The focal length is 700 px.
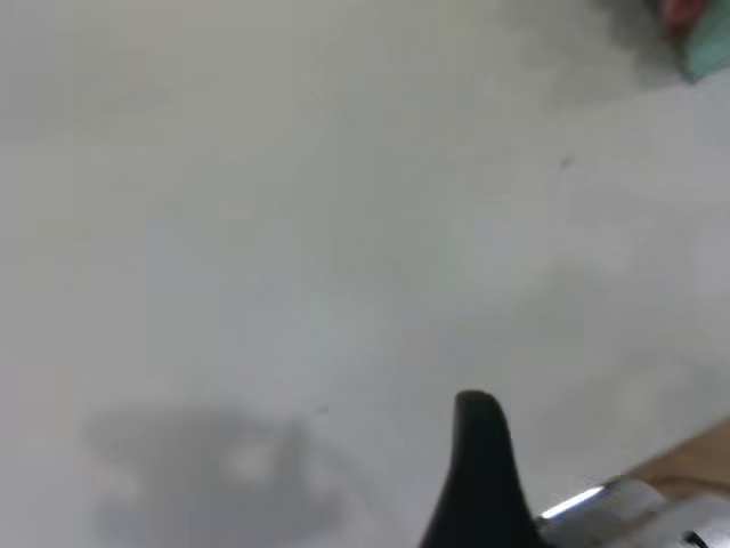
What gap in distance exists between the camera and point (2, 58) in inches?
19.50

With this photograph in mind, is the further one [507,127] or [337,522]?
[507,127]

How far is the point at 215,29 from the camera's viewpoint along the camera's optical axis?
0.536 metres

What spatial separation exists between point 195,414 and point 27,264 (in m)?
0.152

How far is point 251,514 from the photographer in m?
0.482

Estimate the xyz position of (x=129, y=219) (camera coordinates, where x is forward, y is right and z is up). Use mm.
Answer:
(496, -172, 44)

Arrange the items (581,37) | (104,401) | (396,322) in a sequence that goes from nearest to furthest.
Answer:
(104,401), (396,322), (581,37)

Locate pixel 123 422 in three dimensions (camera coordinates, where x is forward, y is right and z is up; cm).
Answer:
(47.3, -16.7, -9.5)

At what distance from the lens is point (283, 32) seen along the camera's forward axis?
0.548 m

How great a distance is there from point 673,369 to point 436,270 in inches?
8.40

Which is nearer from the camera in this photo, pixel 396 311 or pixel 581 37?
pixel 396 311

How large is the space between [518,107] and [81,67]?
1.113ft

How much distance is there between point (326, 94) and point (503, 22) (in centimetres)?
17.1

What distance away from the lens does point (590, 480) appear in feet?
1.770

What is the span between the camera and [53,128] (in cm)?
49.5

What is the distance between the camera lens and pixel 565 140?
588mm

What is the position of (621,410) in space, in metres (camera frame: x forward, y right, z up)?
(0.557, 0.196, -0.101)

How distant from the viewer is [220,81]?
0.529 m

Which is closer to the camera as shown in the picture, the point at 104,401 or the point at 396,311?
the point at 104,401

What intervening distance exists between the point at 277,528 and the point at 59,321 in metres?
0.204

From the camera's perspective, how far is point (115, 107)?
19.97 inches

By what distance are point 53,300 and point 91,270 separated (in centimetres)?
3.2

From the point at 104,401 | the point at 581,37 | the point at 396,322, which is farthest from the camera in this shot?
the point at 581,37
